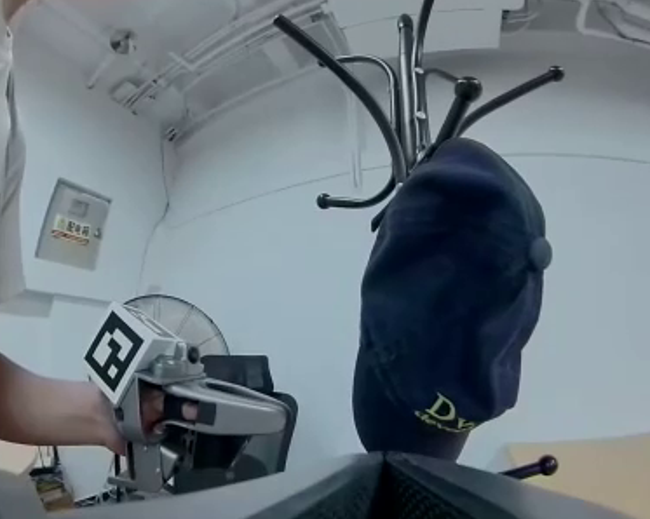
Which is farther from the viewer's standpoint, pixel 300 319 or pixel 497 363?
pixel 300 319

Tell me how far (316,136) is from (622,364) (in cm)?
212.5

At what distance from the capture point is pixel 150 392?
0.194 metres

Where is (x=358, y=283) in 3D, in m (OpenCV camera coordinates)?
(0.161, 0.113, 1.302)

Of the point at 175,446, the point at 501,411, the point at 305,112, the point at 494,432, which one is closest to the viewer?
the point at 501,411

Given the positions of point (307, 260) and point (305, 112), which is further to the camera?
point (305, 112)

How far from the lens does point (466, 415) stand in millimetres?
123

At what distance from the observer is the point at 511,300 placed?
0.111 metres

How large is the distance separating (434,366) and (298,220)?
1511 millimetres

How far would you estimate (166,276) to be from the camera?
2.027 m

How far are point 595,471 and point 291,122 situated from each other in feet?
8.203

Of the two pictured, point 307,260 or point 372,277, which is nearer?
point 372,277

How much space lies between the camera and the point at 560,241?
915 millimetres

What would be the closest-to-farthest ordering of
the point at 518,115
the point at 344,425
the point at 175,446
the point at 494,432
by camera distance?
the point at 175,446 < the point at 494,432 < the point at 344,425 < the point at 518,115

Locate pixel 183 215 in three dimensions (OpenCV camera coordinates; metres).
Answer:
(-1.154, -0.391, 2.181)

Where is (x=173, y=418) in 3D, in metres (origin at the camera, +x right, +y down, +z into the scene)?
(-0.137, 0.125, 0.192)

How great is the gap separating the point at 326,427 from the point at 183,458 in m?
1.133

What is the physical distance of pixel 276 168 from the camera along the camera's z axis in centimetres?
184.3

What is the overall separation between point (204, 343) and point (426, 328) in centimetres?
152.0

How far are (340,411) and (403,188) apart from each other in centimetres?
122.6

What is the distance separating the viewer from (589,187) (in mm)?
922

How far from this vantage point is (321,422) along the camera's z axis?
1.145m

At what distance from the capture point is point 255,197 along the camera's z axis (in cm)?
183.8
